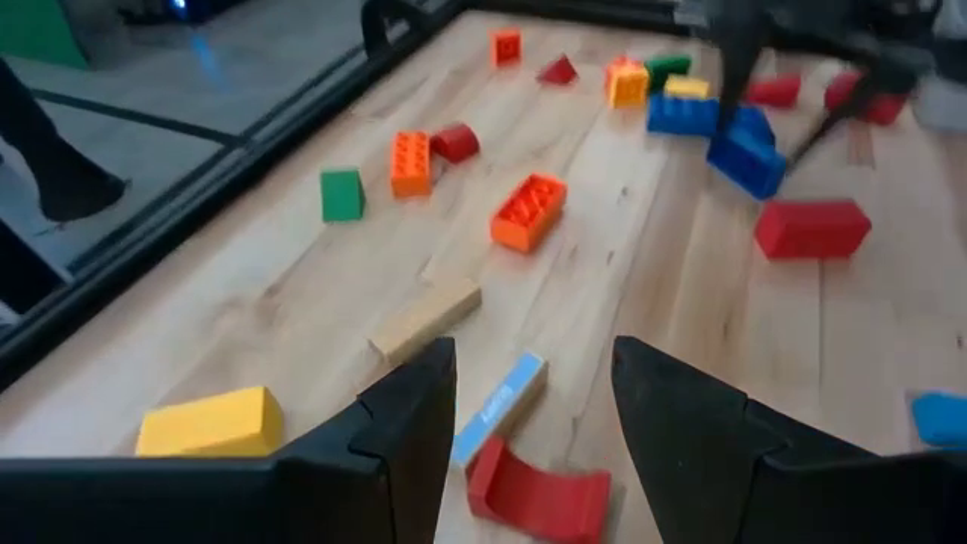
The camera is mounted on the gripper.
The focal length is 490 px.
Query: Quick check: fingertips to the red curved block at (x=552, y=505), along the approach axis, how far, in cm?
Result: ~8.2 cm
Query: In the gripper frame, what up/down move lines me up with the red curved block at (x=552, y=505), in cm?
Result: Down by 12.3 cm
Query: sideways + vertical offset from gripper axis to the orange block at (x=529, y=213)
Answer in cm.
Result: Right by 1.9 cm; down by 2.4 cm
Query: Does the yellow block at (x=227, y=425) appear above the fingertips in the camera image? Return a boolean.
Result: False
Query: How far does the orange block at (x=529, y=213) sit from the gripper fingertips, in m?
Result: ~0.258 m
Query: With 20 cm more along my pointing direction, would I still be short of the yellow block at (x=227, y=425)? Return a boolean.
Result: False
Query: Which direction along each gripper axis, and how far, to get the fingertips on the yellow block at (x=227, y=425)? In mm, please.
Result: Left by 141 mm; down by 97 mm; forward by 106 mm
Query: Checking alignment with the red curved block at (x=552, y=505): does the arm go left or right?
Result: Right
